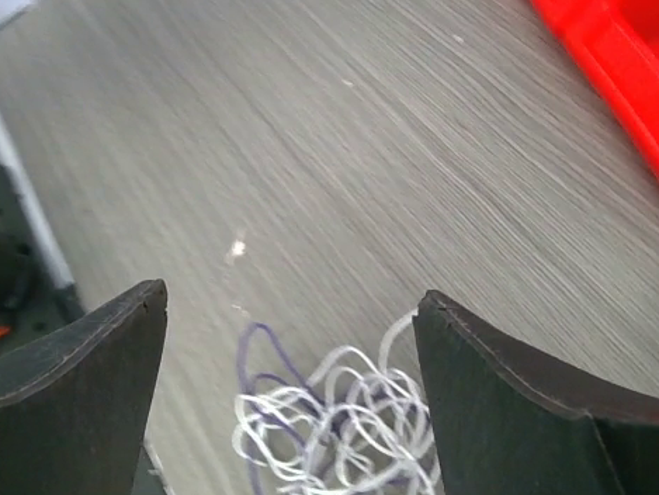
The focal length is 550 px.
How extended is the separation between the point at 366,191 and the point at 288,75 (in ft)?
0.341

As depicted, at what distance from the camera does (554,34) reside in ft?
0.977

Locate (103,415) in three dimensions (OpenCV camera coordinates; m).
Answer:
(-0.043, 0.032, 0.103)

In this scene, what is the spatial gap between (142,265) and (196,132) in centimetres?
9.5

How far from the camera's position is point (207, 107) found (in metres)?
0.365

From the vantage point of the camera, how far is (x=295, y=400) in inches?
11.13

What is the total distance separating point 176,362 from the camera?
0.305 metres

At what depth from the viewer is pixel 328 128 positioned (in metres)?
0.337

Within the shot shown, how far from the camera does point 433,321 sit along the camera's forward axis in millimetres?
135

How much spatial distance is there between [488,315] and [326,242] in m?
0.094

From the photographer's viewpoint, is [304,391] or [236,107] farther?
[236,107]

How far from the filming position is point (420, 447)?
10.33 inches

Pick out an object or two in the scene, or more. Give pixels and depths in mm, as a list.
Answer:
- red divided bin (635, 51): 261 mm

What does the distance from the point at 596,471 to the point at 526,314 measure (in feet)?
0.722

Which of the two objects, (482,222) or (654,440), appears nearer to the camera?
(654,440)

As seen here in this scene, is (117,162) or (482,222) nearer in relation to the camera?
(482,222)

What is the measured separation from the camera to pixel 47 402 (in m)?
0.080

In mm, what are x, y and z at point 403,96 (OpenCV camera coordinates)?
(45, -91, 333)
